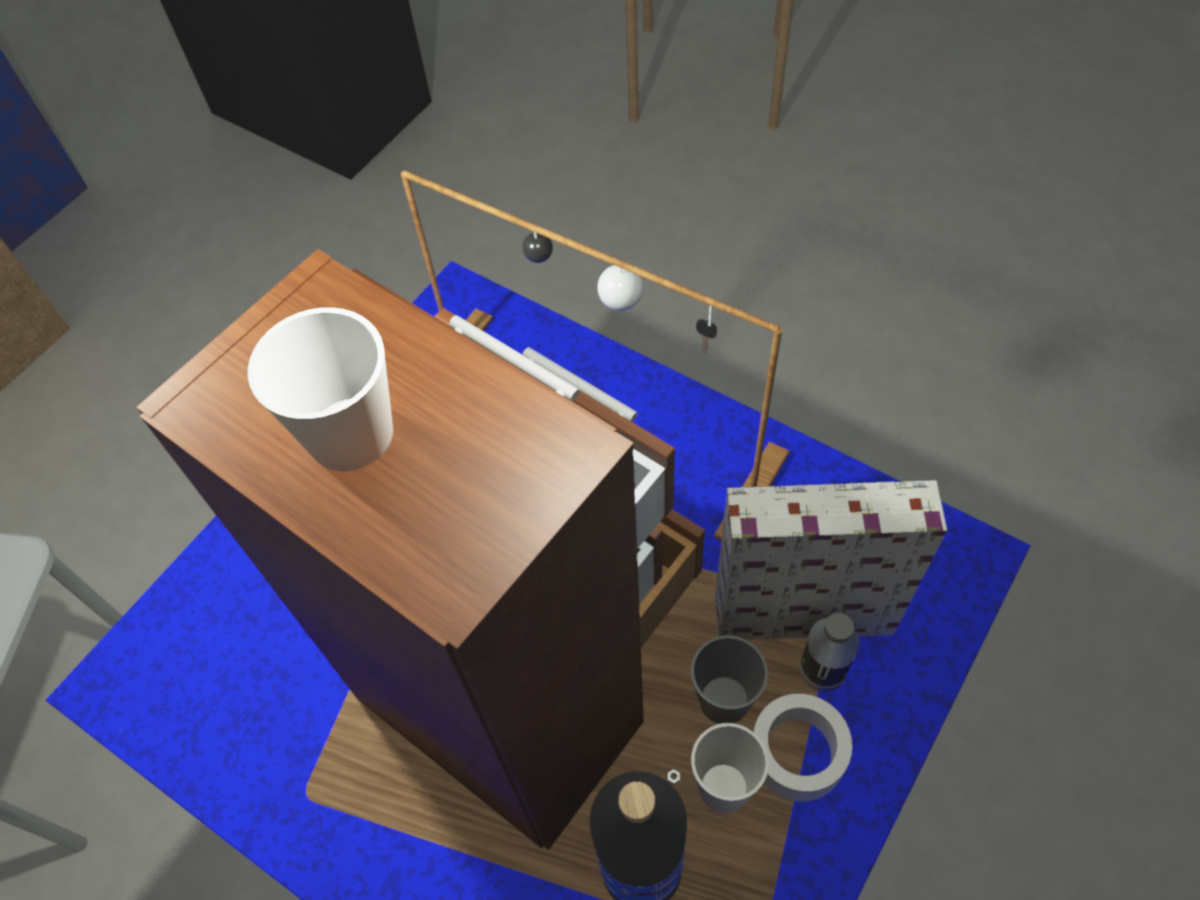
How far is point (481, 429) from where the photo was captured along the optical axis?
711mm

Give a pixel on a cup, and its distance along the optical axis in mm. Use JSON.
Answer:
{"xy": [728, 766], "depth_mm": 1192}

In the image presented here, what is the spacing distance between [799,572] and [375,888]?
1.885ft

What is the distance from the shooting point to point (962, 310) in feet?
8.206

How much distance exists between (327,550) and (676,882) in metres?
0.609

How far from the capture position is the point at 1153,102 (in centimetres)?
283.6

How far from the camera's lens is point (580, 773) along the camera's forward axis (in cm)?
108.9

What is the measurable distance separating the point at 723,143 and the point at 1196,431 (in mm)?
1357

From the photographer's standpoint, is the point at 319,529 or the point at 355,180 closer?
the point at 319,529

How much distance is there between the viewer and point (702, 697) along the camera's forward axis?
113.9 cm

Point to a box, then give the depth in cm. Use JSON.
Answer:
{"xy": [824, 556], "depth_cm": 107.7}

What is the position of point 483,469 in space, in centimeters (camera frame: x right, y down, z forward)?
(-7.7, 1.3, 69.5)

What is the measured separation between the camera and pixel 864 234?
2640 mm

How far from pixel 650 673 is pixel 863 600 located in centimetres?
26.7

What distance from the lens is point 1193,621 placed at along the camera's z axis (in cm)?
207.5

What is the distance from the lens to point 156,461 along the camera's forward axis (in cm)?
238.6

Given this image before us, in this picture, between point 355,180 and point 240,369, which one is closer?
point 240,369

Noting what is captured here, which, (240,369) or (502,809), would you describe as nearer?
(240,369)

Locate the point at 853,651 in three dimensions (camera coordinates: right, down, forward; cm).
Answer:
(27.8, 22.1, 115.4)
